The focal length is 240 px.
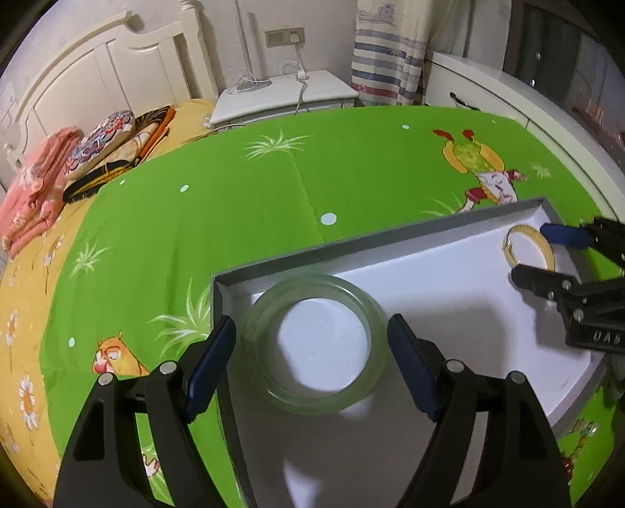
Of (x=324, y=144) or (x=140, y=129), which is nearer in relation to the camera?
(x=324, y=144)

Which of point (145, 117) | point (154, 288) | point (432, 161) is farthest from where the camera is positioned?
point (145, 117)

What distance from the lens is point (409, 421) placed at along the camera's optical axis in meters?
0.103

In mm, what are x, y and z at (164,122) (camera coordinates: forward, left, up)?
(712, 584, 530)

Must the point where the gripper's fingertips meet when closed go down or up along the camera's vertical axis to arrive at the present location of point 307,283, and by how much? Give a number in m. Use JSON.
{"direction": "up", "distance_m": 0.020}

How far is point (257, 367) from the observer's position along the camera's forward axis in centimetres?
11.3

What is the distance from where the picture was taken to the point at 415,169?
0.692 feet

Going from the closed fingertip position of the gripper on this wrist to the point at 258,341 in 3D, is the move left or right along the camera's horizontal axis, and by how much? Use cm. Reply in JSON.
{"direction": "left", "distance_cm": 2.9}

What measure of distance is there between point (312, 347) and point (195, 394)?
0.260ft

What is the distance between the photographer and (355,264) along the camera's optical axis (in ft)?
0.487

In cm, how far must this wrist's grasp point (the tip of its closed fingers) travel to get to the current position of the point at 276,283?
2.9

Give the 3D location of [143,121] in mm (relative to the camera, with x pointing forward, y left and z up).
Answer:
(689, 692, 555)

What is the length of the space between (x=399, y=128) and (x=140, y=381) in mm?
331

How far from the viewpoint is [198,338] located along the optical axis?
0.139 m

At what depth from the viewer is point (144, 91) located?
0.714 metres

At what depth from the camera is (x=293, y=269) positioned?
13.8 cm

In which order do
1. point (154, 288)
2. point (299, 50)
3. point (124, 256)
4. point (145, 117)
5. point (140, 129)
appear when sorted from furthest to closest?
point (299, 50) → point (145, 117) → point (140, 129) → point (124, 256) → point (154, 288)

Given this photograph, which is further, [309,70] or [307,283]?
[309,70]

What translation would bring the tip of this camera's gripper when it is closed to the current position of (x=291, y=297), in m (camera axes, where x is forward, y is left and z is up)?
(0.010, 0.012, 0.011)

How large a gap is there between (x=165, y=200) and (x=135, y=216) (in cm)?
4.2

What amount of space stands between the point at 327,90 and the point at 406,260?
818 millimetres

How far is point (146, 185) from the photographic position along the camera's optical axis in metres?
0.242

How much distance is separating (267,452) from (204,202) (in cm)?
20.7

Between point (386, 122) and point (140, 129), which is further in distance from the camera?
point (140, 129)

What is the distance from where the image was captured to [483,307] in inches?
5.14

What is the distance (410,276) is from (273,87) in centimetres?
95.9

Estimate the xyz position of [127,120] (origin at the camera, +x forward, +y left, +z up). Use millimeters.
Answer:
(582, 681, 501)
